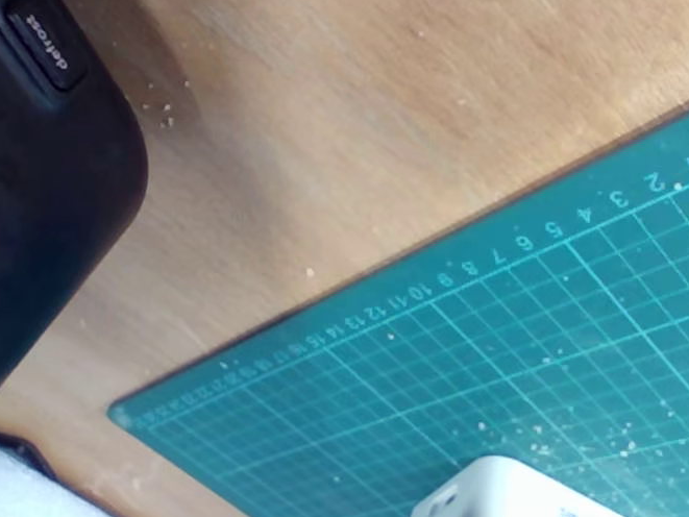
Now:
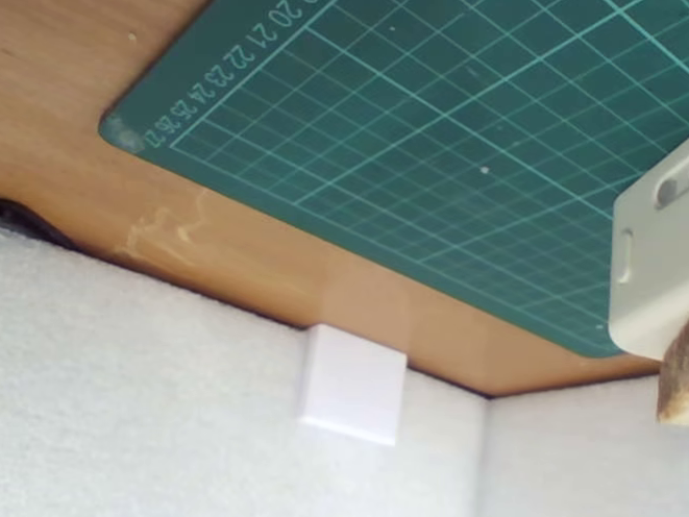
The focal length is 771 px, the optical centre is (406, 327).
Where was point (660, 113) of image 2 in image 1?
[430, 467]
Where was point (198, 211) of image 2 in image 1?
[152, 470]
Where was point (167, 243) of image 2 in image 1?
[122, 488]
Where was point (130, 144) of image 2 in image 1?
[123, 423]
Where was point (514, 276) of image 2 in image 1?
out of view
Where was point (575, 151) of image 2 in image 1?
[388, 478]
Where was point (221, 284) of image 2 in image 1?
out of view
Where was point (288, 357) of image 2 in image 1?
out of view
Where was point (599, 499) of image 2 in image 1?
out of view
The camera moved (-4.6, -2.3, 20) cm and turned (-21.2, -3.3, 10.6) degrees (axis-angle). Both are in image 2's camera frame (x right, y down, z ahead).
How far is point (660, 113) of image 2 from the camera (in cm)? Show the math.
Match in image 1: (430, 467)
Lens distortion: small
With the camera's turn undone = (430, 467) rotated by (21.2, 3.3, -10.6) degrees = (474, 169)
Parallax in x = 474 - 660 = -186 px
Pixels from centre = 474 - 406 = 68 px
Depth = (focal length · move right - pixels from centre · move ahead) / parallax = (771 · (-4.6) - 68 · 20) / (-186) = (-3546.6 - 1360) / (-186) = -4906.6 / (-186) = 26.4 cm
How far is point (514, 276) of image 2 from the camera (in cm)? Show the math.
Match in image 1: out of view, so can't triangulate
Depth ≈ 40.4 cm
